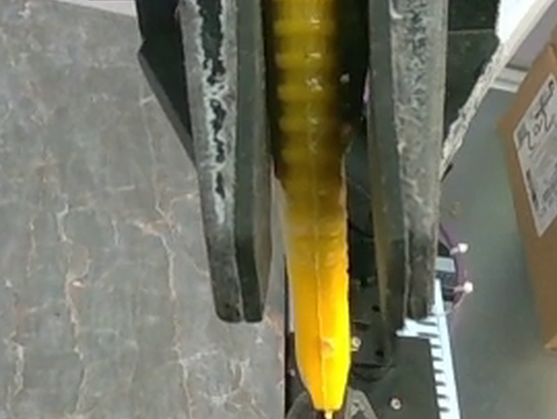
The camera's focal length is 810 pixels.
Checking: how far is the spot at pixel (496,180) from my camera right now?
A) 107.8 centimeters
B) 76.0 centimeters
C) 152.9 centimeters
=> B
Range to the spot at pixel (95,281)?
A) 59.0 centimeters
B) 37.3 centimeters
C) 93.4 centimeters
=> A
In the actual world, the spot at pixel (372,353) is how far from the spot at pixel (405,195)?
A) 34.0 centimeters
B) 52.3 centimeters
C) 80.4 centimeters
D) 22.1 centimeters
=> B
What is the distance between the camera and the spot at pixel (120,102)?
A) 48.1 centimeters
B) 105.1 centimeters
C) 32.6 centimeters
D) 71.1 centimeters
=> D
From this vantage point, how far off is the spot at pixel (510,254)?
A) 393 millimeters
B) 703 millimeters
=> B
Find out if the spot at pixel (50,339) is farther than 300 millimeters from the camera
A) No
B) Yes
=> B
